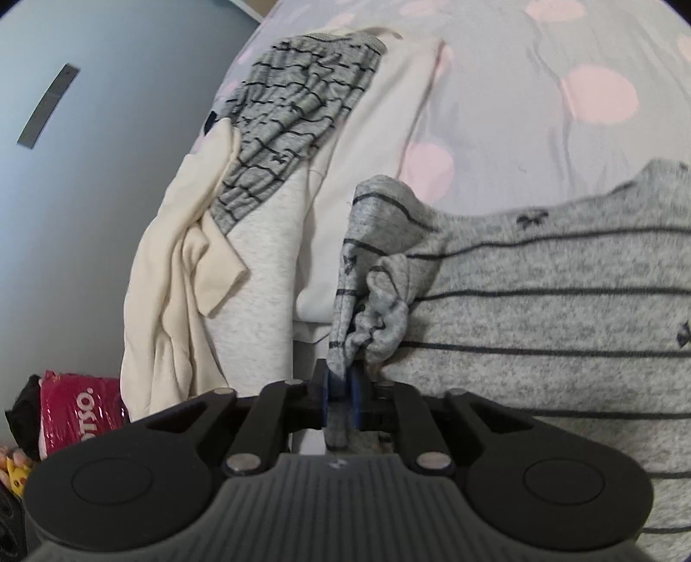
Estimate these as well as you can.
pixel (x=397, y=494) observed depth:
2 in.
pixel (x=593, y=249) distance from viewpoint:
4 in.
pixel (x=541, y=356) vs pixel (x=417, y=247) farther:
Pixel (x=417, y=247).
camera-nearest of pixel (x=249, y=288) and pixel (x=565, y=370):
Pixel (x=565, y=370).
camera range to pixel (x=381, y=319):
5 in.
